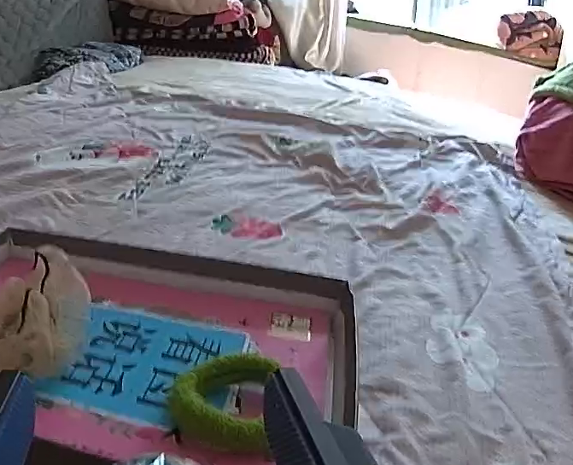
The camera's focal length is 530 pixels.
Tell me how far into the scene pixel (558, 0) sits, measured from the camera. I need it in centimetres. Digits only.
277.3
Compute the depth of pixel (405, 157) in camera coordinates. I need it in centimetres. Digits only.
86.9
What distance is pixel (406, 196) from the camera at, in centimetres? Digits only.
70.7
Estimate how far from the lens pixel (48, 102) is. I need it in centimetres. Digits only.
89.4
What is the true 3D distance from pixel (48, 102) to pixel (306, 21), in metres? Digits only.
1.951
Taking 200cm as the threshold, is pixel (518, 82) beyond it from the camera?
Yes
